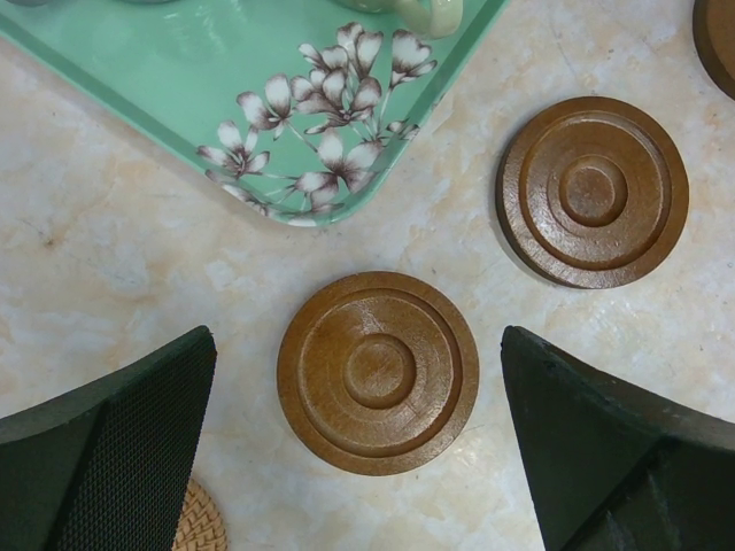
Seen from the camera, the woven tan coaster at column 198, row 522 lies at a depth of 26.3 cm.
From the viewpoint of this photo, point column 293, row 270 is 27.6 cm away.
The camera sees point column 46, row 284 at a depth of 26.5 cm.
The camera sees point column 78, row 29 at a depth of 26.9 cm.
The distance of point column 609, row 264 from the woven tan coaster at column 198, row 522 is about 26.7 cm.
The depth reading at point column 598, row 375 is 10.6 cm.
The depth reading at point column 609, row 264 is 28.2 cm.
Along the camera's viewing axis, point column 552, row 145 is 28.1 cm out.
